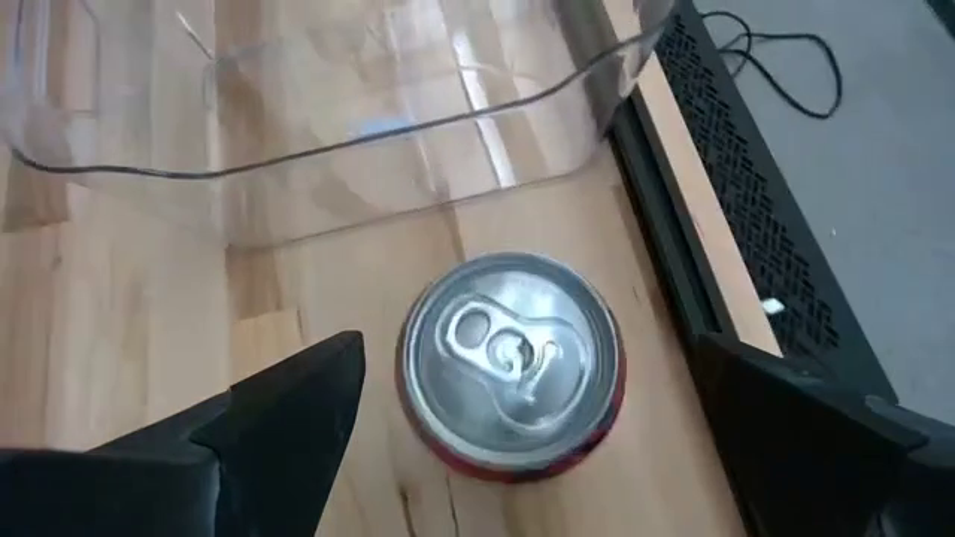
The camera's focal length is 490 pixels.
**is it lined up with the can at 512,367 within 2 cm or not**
yes

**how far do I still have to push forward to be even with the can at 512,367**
0.8 cm

